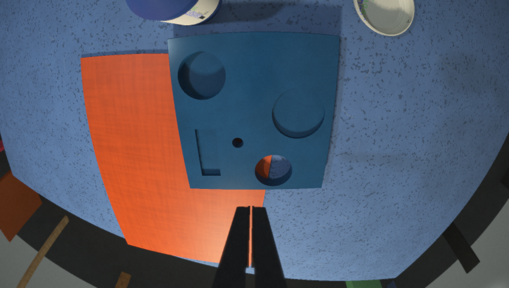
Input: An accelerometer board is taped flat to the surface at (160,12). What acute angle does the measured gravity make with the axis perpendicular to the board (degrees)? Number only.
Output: 57
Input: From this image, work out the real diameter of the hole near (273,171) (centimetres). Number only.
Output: 4.1
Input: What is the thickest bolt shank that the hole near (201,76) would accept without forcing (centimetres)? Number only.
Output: 4.6
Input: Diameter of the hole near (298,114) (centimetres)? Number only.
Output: 5.2
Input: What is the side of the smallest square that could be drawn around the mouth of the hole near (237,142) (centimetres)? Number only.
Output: 1.2
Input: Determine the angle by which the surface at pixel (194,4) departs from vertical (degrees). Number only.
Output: 0
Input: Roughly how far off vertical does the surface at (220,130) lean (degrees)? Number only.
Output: 90
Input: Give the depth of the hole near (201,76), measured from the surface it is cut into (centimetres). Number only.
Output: 1.3
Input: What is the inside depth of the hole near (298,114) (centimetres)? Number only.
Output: 0.3
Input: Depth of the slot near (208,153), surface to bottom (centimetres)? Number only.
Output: 0.4
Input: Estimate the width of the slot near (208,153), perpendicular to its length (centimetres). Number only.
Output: 2.2
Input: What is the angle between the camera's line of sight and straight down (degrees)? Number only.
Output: 27
